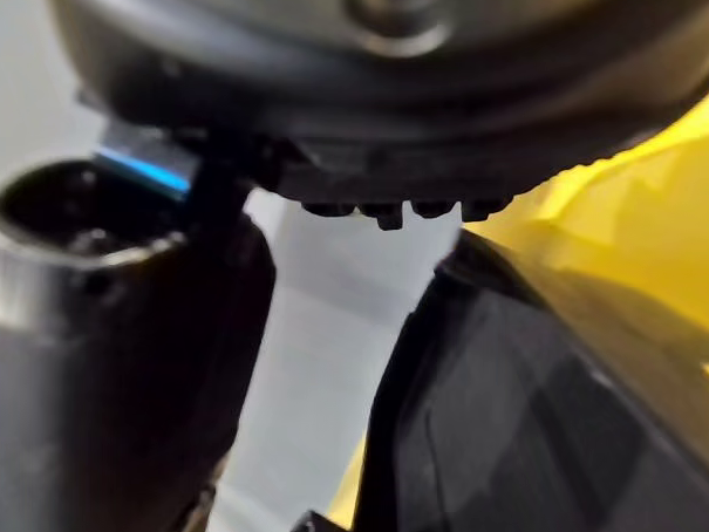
How far is point (693, 332) from where the picture was taken in mm? Roughly is fine.
=> 99mm
Along the viewing direction, how far away is point (481, 516) in mm? Roughly is fine.
=> 66mm
I want to know how far point (449, 278) is from the camera. Give it in mm. Roughly is fine.
=> 105mm
